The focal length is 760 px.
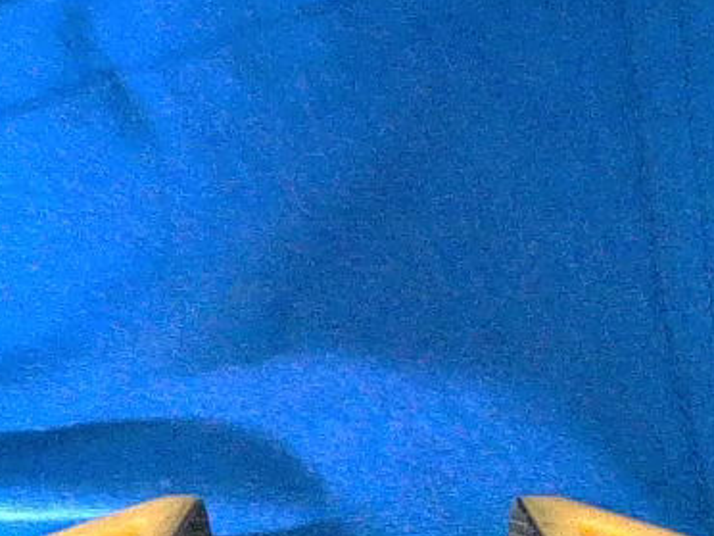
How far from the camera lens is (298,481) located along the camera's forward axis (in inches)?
4.74

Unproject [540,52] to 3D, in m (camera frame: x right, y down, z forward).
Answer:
(0.026, -0.030, 0.105)

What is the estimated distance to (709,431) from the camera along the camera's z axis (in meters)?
0.111

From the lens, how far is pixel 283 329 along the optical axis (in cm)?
11.6

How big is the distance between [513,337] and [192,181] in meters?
0.053

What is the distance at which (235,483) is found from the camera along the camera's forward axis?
121 millimetres

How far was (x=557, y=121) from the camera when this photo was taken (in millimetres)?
107

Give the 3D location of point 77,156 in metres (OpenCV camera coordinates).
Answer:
(-0.043, -0.017, 0.115)

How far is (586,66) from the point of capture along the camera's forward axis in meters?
0.105

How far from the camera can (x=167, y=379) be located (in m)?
0.120

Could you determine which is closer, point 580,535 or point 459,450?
point 580,535

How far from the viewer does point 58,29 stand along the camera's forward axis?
11.1 centimetres

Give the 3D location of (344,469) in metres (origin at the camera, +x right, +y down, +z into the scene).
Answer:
(-0.002, 0.032, 0.119)

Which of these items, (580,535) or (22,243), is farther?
(22,243)

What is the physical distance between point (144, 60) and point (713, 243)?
87mm

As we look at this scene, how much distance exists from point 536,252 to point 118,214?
6.4 centimetres

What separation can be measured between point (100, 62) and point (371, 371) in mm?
62

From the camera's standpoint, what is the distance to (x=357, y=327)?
0.115 metres

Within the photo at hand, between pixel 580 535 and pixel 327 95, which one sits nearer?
pixel 580 535
